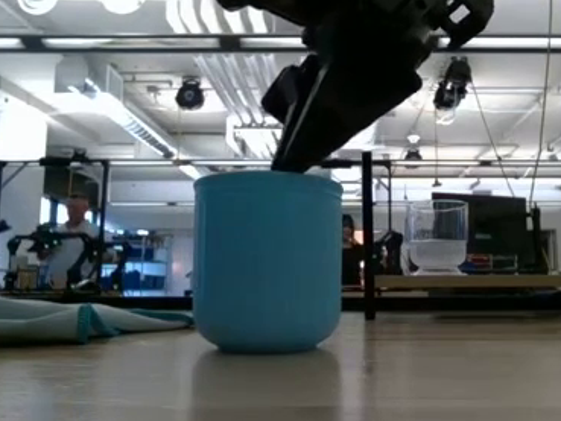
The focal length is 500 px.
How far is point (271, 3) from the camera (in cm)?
29.4
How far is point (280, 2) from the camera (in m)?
0.291
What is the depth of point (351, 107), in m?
0.257
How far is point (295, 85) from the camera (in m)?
0.292
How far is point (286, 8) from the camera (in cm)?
29.5
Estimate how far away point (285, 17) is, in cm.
30.2
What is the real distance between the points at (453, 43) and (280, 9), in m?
0.120
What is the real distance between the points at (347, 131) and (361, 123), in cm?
0.8
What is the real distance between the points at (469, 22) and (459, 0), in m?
0.019
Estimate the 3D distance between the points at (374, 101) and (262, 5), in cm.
10.2
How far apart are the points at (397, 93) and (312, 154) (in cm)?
5.6
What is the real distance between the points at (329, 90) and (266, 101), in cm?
11.0
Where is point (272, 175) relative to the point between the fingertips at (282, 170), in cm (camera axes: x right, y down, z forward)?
-0.6, 0.1, 0.9
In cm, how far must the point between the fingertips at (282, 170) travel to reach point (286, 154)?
1.6
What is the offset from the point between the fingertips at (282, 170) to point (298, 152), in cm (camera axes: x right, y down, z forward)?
1.0, -0.8, -1.2
